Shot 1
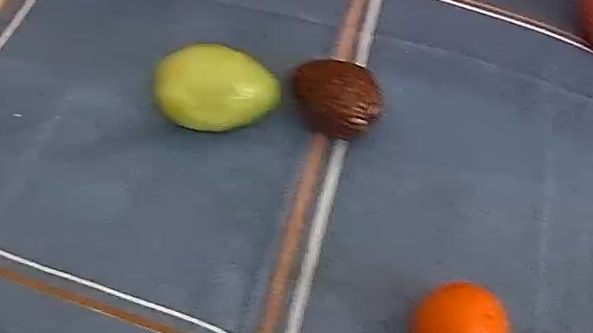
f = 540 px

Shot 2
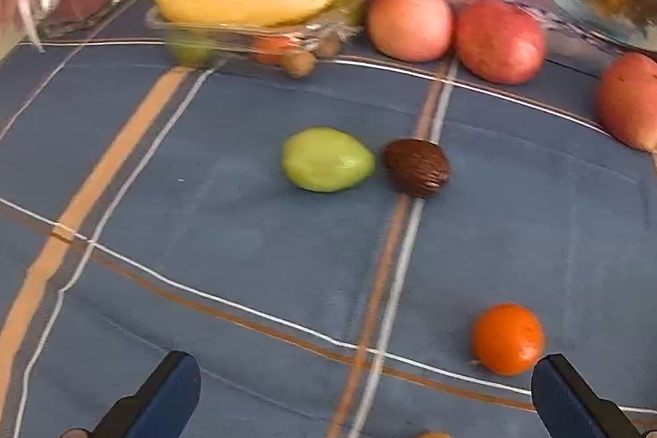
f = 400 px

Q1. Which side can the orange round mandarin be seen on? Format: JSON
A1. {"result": "right"}

